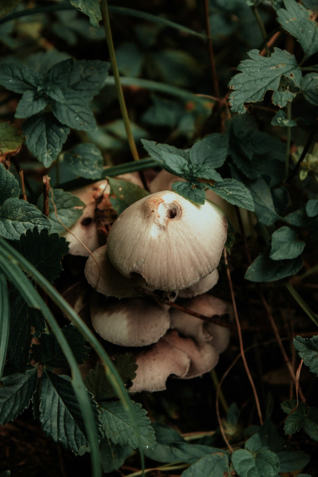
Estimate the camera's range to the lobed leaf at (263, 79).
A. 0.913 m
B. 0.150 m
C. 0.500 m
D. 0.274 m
D
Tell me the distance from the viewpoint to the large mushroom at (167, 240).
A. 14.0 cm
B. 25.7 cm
B
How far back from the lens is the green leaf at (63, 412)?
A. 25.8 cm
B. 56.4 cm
A
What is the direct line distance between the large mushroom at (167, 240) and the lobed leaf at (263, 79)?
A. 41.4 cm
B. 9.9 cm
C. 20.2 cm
B
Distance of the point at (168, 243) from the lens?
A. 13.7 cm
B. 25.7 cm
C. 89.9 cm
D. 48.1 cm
B
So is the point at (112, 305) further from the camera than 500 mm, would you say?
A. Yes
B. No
B
